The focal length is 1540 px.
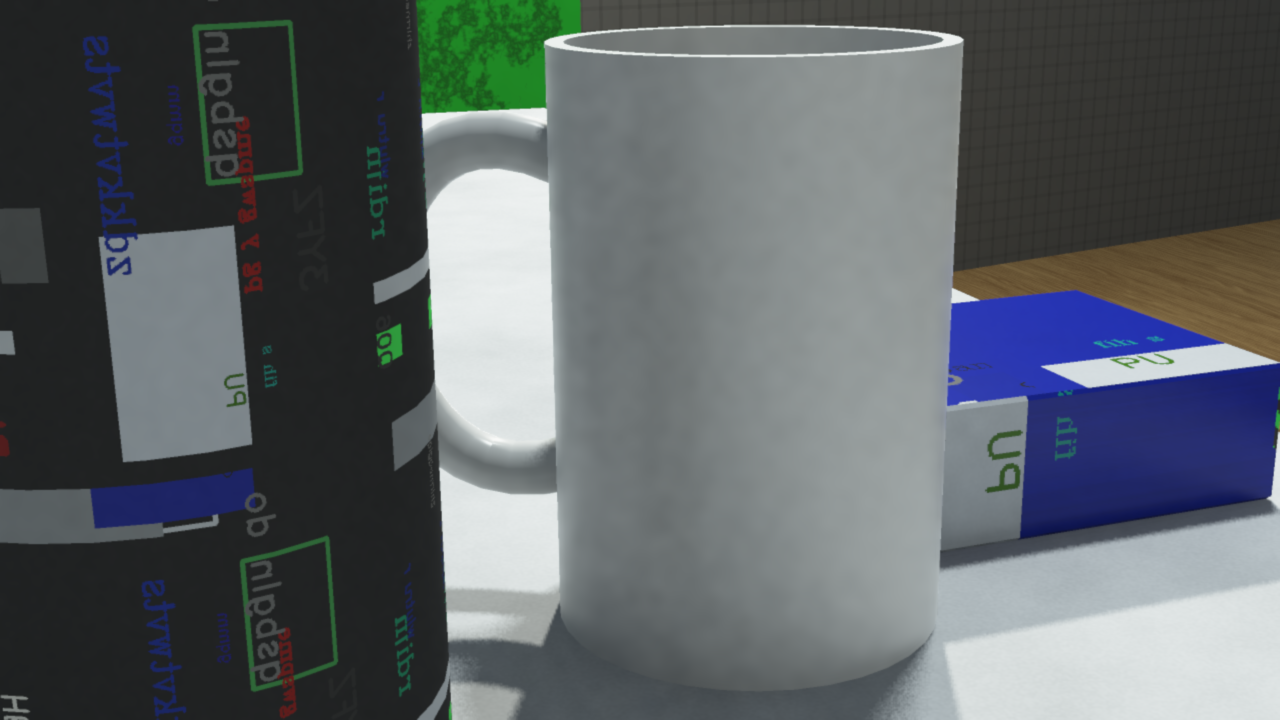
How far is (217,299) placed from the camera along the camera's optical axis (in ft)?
0.489

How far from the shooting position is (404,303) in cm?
16.9

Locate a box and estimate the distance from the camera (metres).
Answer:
[1095,419], 0.302 metres

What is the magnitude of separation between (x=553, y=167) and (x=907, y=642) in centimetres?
9.7

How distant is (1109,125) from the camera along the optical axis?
4.697 metres

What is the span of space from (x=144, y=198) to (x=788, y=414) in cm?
11.5

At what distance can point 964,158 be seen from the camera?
4.424m

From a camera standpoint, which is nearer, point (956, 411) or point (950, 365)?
point (956, 411)

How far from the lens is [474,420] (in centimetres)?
38.1

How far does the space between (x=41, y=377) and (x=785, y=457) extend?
0.119m

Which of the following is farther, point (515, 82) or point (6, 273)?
point (515, 82)

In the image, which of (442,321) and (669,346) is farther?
(442,321)

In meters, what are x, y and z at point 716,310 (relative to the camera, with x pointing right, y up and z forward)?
(0.011, 0.007, 0.229)

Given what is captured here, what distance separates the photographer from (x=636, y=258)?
232 millimetres

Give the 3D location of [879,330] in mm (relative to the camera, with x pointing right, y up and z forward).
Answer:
(36, 4, 235)

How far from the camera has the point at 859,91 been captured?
8.76 inches

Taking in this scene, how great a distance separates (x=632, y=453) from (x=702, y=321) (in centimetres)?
2.6

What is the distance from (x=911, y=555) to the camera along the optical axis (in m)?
0.251
